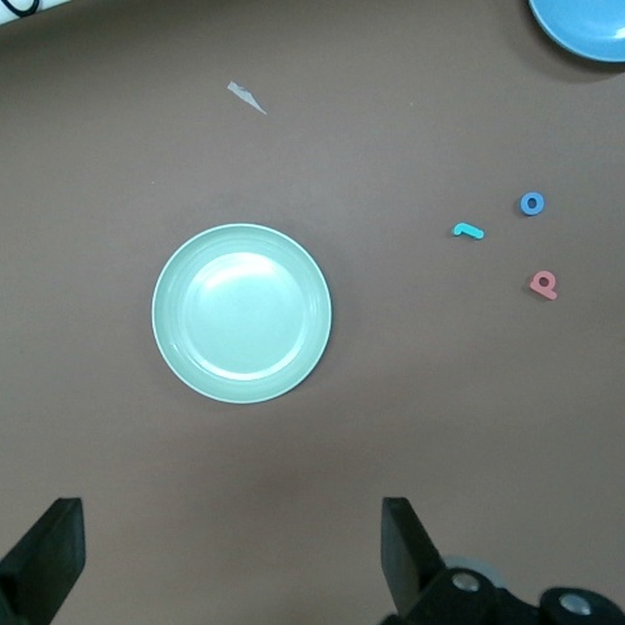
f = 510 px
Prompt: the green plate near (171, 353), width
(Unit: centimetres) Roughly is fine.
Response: about 20 centimetres

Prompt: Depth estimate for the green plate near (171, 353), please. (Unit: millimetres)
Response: about 563 millimetres

